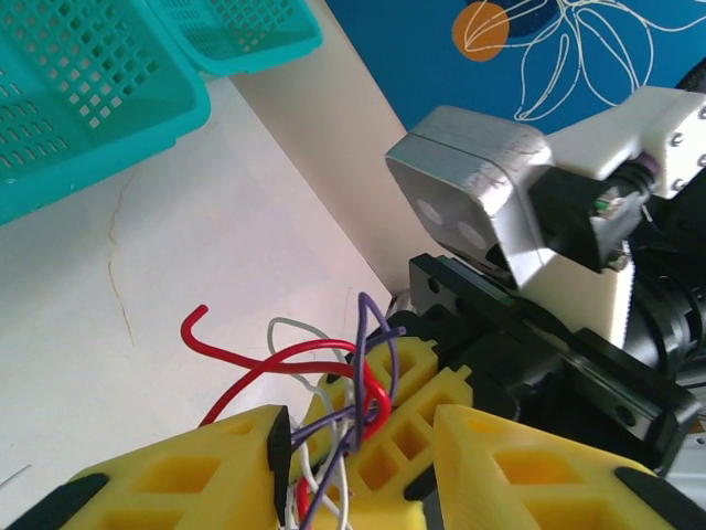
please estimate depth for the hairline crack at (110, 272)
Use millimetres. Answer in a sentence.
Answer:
The hairline crack at (110, 272) has a depth from the camera of 319 mm.
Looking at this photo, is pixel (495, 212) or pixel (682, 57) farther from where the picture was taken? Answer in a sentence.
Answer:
Of the pair pixel (495, 212) and pixel (682, 57), the one farther out is pixel (682, 57).
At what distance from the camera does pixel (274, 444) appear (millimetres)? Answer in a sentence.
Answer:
Measured from the camera, pixel (274, 444) is 79 mm away.
